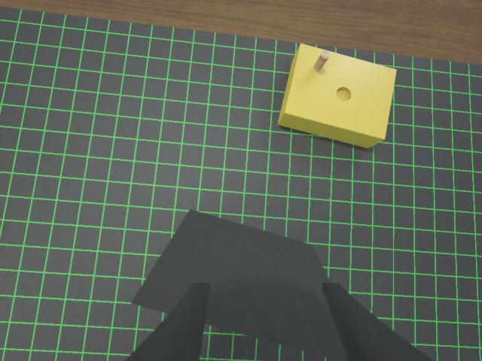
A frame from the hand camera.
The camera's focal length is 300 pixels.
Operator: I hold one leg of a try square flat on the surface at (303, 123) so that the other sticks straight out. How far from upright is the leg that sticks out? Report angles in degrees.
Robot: 90
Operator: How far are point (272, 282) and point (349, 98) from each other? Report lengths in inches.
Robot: 7
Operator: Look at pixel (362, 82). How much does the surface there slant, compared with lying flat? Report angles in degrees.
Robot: 0
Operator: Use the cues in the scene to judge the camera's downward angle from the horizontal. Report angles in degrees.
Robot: 80
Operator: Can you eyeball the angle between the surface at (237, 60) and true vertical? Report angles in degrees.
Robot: 90
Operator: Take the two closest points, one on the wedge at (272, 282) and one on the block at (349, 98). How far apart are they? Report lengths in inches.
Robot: 4
